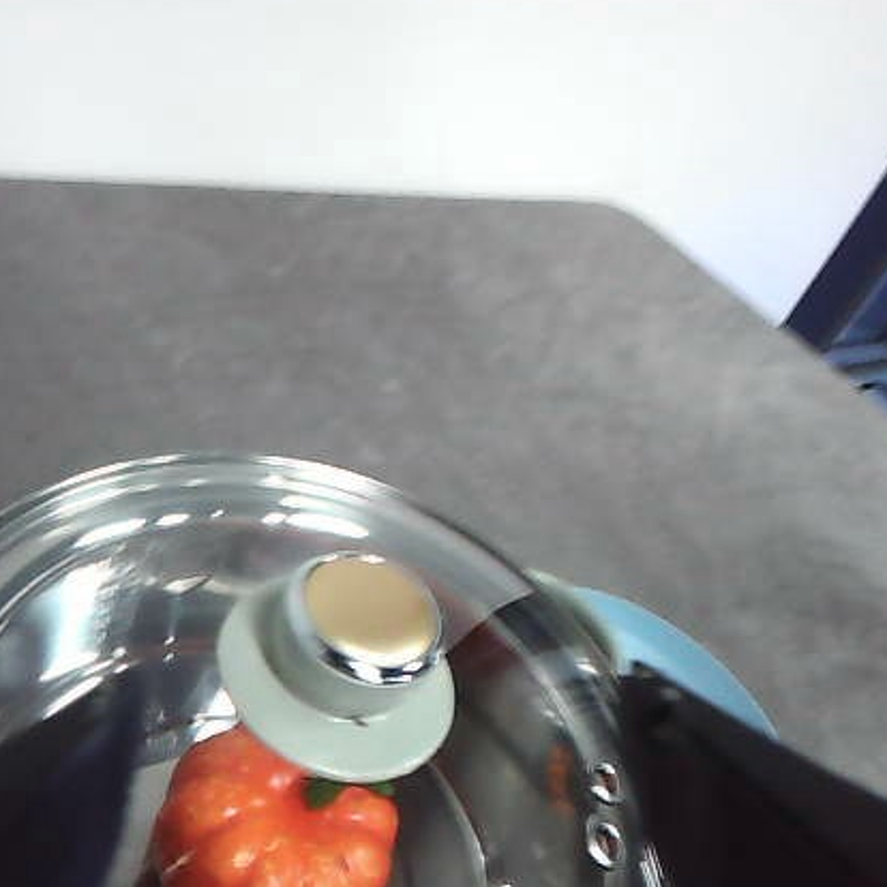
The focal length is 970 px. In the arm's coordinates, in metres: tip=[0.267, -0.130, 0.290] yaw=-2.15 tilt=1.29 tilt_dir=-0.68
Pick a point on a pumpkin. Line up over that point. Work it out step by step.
Pumpkin: at (275, 851)
Spot straight below the gripper: below the picture
Gap right in the picture ≈ 0.020 m
Gap up in the picture ≈ 0.085 m
Picture right, in the arm's axes = (cos(yaw), sin(yaw)) = (cos(-2.15), sin(-2.15)) = (-0.547, -0.837)
Picture up, in the arm's axes = (-sin(yaw), cos(yaw)) = (0.837, -0.547)
Move = gap right * picture right + gap up * picture up = 0.020 * (-0.547, -0.837) + 0.085 * (0.837, -0.547) = (0.060, -0.063) m
Goal = tip + move = (0.267, -0.130) + (0.060, -0.063) = (0.327, -0.193) m
Distance to move = sqrt(0.060^2 + (-0.063)^2) = 0.087 m
Lined up before the move (within 0.02 m)? 0.087 >= 0.02, so no
